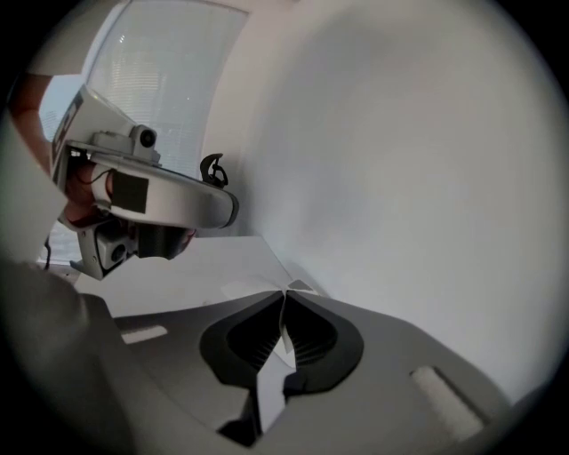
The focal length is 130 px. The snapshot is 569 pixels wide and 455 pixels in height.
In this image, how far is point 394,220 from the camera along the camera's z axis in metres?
0.187

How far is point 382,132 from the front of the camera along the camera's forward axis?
0.186 m

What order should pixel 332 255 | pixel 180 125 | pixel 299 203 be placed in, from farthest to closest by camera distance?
1. pixel 180 125
2. pixel 299 203
3. pixel 332 255

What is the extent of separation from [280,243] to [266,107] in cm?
72.9

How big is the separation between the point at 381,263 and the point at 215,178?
830mm

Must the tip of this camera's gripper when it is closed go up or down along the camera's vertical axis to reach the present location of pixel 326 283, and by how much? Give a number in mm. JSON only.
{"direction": "down", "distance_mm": 89}

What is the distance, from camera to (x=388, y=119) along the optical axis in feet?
0.558

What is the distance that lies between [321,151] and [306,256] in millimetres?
286

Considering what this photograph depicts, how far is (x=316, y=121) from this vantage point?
32.0cm

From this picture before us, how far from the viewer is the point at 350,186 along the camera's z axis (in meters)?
0.255

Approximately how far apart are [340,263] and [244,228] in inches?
26.89

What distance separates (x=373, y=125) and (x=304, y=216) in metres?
0.272

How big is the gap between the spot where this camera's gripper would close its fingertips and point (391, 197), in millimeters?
225

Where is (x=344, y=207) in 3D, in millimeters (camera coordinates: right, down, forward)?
(123, -39, 270)

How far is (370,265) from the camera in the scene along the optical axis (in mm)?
222

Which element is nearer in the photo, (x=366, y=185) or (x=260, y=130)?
(x=366, y=185)

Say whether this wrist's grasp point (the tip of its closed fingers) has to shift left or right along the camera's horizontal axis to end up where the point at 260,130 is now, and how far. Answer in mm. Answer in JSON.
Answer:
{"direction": "left", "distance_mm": 137}

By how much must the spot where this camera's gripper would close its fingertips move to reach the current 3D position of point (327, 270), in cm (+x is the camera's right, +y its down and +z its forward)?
(10.7, 5.5, 20.1)

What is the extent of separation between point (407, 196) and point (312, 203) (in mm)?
220

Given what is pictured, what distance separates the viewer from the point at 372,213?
219 millimetres

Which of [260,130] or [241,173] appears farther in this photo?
[241,173]

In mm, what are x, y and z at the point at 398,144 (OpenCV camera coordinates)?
(191, -138, 167)

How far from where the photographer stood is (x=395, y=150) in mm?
174

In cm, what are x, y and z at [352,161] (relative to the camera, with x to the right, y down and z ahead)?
(13.8, -13.4, 24.7)

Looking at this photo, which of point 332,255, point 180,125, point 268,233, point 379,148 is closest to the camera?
point 379,148

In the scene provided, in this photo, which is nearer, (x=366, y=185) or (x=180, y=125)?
(x=366, y=185)

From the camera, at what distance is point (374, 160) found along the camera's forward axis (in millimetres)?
207
